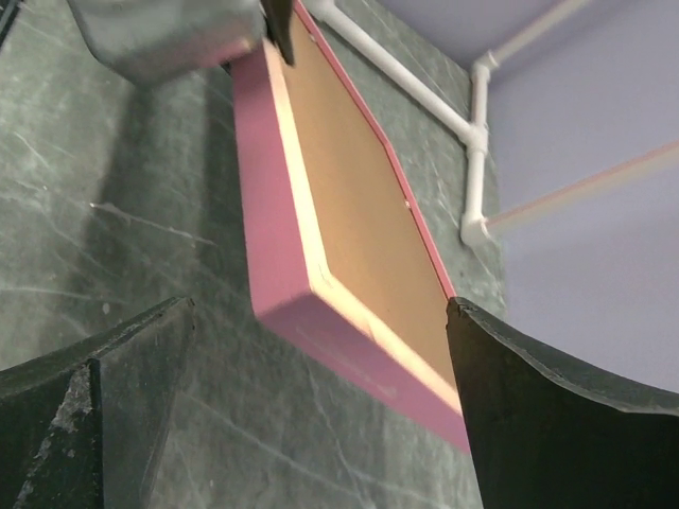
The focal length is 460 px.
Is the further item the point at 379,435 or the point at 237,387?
the point at 379,435

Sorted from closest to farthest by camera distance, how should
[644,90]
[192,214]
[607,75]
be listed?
[192,214] < [644,90] < [607,75]

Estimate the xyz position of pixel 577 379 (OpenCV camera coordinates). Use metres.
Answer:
(0.043, 0.023, 0.084)

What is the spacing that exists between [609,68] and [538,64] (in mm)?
147

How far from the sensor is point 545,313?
686 millimetres

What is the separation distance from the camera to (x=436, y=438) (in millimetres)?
562

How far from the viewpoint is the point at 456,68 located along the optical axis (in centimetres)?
85.1

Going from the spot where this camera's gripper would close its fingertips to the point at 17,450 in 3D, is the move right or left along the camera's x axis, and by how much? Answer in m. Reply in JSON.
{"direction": "left", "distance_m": 0.042}

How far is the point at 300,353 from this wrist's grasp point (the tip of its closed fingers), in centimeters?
34.0

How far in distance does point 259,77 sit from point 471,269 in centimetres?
56.2

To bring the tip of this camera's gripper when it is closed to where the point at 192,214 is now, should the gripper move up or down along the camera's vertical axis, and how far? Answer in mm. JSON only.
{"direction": "up", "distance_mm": 57}

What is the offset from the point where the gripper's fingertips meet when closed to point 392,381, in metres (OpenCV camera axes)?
(0.027, 0.031, 0.029)

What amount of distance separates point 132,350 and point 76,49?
42.6 centimetres

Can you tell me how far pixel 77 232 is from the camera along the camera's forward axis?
0.377m

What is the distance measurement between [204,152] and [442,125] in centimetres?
44.4

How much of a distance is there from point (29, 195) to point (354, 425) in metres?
0.374

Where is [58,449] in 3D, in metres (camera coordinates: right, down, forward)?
(-0.049, 0.034, 0.079)

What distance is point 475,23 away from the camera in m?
0.815

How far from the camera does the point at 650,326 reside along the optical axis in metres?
0.570

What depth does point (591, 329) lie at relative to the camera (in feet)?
2.058

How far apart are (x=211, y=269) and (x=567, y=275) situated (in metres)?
0.517

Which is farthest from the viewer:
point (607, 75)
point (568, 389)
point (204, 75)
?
point (607, 75)

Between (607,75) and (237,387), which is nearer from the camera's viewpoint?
(237,387)

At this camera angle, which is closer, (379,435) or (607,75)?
(379,435)

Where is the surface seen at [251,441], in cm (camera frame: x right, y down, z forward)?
(-8.0, 17.1, 42.0)

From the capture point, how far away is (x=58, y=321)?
1.151 feet

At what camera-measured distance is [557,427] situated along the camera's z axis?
0.077m
